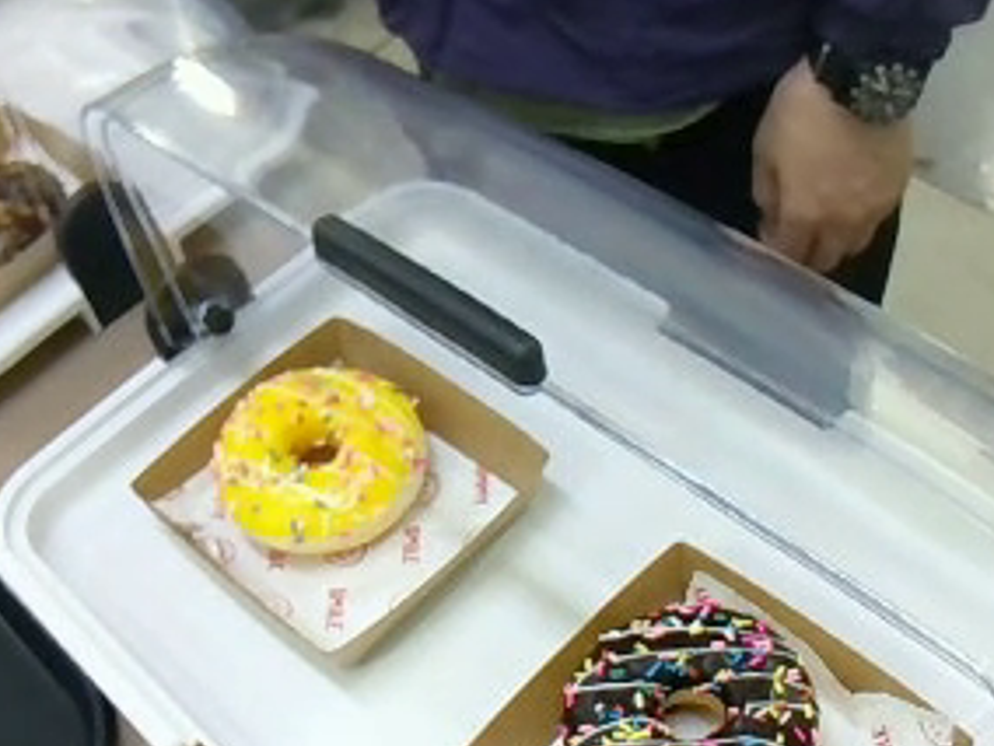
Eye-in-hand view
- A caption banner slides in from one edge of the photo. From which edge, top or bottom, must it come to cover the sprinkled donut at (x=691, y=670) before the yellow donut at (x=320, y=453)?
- Bottom.
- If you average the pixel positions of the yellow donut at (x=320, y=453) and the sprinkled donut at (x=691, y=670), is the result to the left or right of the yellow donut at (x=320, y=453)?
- Right.
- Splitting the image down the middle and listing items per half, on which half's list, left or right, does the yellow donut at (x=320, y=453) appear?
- Left.
